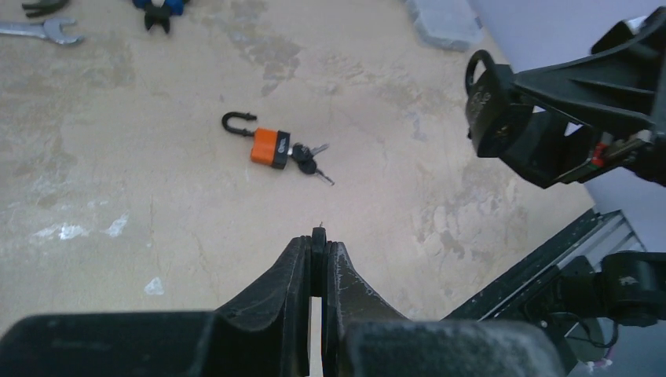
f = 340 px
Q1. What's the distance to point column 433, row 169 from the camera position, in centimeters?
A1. 52.8 cm

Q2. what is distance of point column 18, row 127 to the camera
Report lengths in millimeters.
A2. 323 mm

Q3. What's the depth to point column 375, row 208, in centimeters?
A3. 45.8 cm

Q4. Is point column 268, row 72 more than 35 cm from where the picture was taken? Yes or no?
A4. Yes

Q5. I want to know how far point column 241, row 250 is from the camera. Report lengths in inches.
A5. 14.4 in

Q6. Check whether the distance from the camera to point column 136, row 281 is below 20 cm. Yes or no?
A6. No

